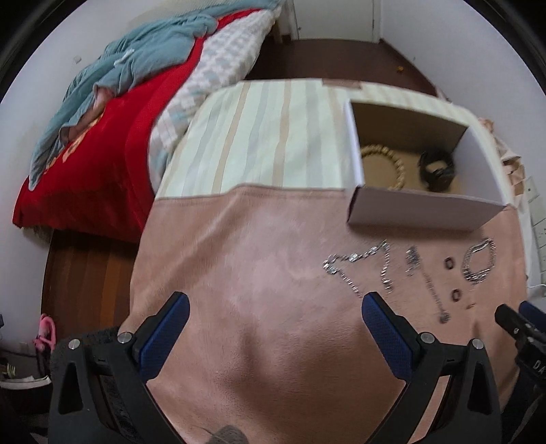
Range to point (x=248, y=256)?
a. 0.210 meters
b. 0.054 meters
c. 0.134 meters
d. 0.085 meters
a. 0.210 meters
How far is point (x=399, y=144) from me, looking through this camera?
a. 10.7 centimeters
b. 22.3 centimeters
b. 22.3 centimeters
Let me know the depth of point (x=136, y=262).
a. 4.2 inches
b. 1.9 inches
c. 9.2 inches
c. 9.2 inches
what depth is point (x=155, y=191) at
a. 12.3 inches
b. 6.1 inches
a. 12.3 inches
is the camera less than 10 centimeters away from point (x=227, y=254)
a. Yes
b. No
b. No
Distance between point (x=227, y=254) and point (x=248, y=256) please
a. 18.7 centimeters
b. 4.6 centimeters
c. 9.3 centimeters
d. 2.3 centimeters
d. 2.3 centimeters
